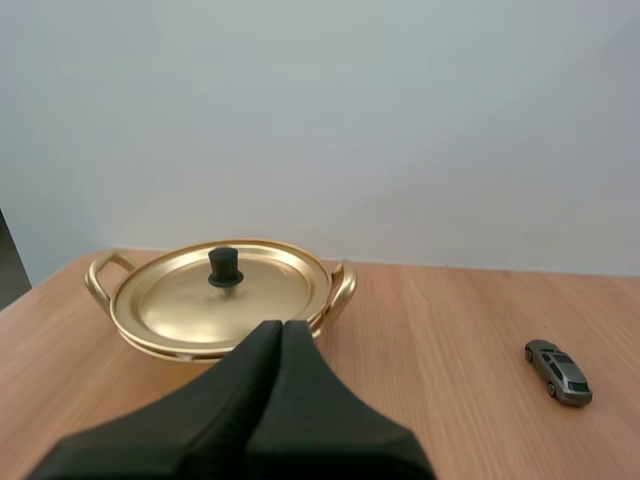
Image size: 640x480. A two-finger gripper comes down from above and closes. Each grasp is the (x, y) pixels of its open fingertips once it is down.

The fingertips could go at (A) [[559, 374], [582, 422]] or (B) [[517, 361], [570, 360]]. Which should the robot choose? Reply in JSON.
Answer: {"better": "B", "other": "finger_hits_object"}

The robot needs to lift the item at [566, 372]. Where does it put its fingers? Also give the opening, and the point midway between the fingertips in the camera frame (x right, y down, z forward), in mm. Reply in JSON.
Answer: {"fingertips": [[517, 373], [588, 375]], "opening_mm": 60, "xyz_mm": [190, 114, 324]}

